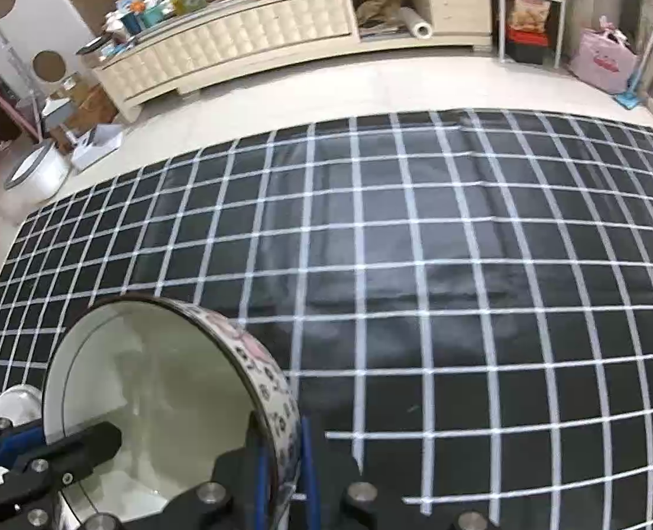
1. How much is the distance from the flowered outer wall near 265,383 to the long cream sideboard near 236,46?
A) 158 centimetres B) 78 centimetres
A
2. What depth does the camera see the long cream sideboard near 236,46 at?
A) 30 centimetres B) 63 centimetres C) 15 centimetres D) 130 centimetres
D
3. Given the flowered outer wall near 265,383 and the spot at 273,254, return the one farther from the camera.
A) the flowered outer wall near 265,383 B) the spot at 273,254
B
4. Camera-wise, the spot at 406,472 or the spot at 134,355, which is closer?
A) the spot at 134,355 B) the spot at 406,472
A
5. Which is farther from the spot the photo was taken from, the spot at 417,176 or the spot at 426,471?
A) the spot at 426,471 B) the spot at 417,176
B
